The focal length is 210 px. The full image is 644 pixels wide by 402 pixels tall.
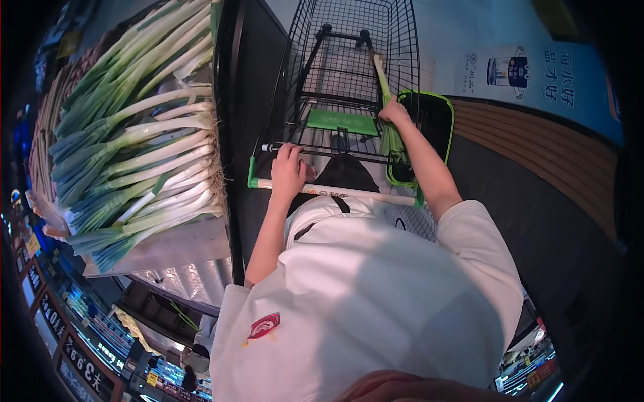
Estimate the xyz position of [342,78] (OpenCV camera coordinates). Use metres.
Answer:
(0.133, -0.582, 0.878)

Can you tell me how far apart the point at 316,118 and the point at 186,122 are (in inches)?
18.39

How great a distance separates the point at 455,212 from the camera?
305 mm

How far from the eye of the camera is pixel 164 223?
1.731ft

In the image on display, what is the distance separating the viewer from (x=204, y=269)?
76.6 centimetres

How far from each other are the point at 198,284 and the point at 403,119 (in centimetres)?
102.7

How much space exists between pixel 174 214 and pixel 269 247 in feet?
1.130

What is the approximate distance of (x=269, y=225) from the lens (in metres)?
0.499

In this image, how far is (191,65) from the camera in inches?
16.45

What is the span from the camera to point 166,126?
43.9 cm

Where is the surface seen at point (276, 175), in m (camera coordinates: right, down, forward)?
(-0.099, -0.060, 0.533)

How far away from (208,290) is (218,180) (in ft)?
1.929

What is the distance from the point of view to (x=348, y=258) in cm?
30.5

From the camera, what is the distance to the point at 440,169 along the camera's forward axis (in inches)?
15.82

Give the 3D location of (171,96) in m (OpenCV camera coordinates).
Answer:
(-0.389, -0.276, 0.405)

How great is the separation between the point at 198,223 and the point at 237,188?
0.657 ft

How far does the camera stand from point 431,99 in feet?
3.372

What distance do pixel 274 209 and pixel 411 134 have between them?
15.25 inches
